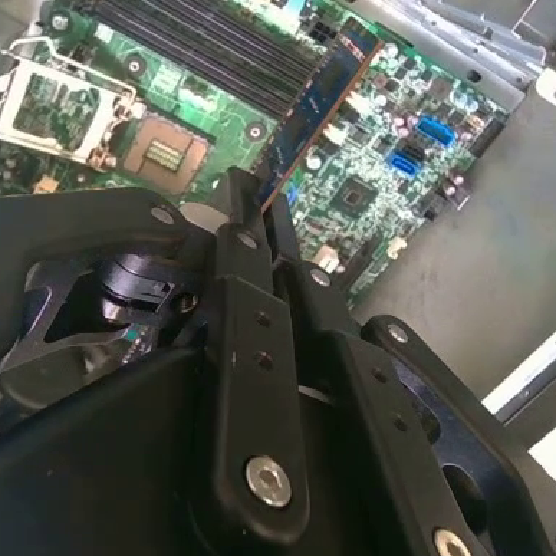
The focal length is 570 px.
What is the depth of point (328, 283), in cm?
12.6
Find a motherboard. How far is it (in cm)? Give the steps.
Location: (168, 65)
Edges: (45, 28), (414, 230)
Span in pixels = √((414 - 45)² + (230 - 28)²) = 421 px
True span ≈ 24.1 cm
Depth = focal length · true span / span in pixels = 570 · 24.1 / 421 = 32.6 cm
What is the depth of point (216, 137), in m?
0.323
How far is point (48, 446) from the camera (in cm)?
6.3
